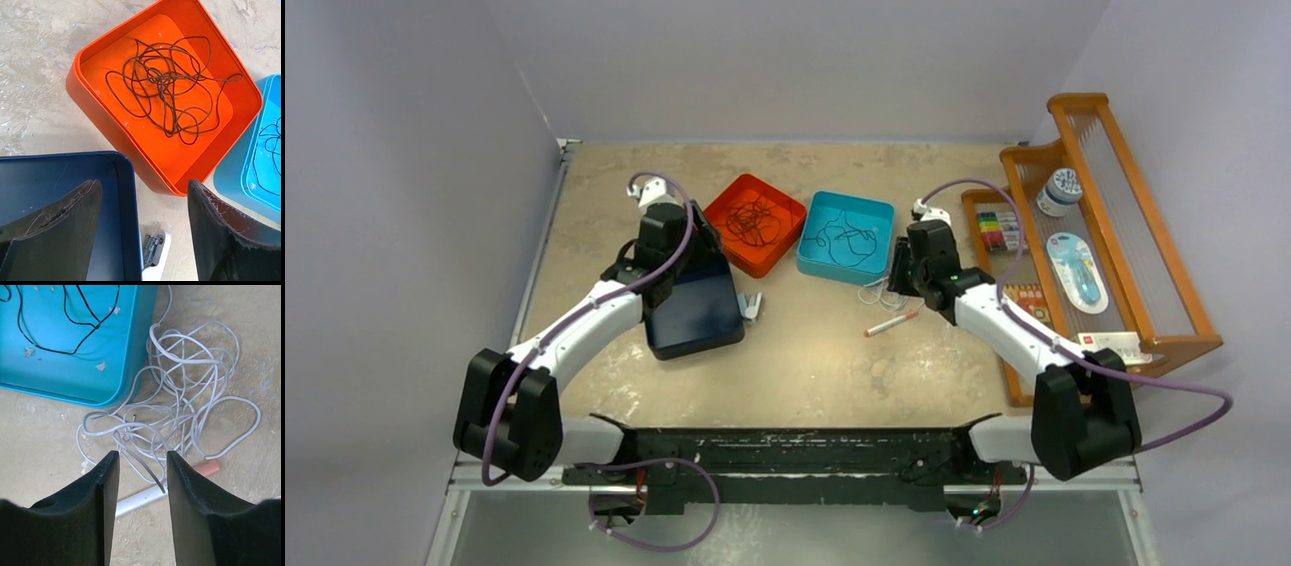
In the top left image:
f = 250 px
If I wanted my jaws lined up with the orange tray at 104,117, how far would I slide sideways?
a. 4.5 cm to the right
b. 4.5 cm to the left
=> b. 4.5 cm to the left
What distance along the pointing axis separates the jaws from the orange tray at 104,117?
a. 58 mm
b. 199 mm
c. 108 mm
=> c. 108 mm
